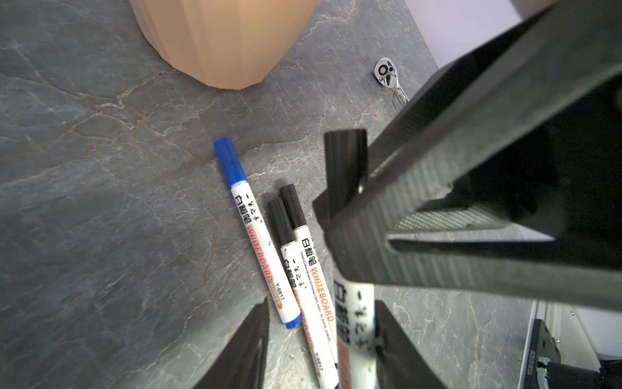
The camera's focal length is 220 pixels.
[request] Which direction should the ratchet at [385, 72] be pushed, toward the camera or away from the camera, so it ends up the same distance from the lens as the black-capped pen at [355, 316]?
[reply] toward the camera
[request] Taking the top-left corner as the origin, which would have the maximum y pixel coordinate, the black-capped pen at [355, 316] or the ratchet at [385, 72]?
[reply] the black-capped pen
